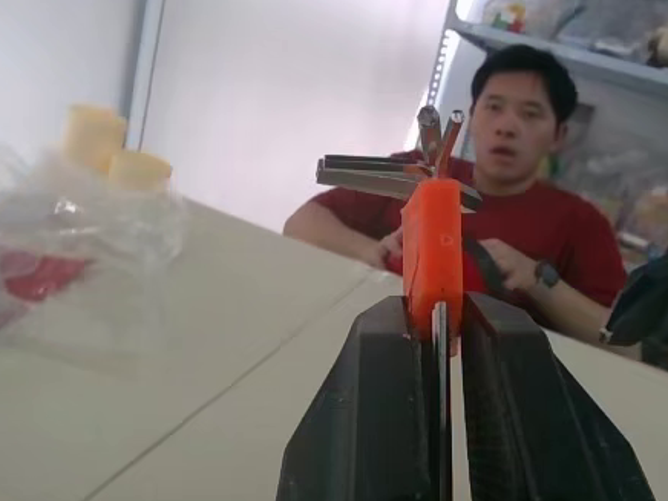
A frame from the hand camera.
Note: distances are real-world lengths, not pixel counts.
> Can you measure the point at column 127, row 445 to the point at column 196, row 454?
38 mm
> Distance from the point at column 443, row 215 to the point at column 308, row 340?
425 mm
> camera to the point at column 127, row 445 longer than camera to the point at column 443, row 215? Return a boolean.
True
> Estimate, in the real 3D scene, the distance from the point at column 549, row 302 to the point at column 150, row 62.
776 mm
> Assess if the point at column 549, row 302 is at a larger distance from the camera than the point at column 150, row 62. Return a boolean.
False
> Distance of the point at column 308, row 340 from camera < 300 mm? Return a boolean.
False
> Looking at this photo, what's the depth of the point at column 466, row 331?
89 mm
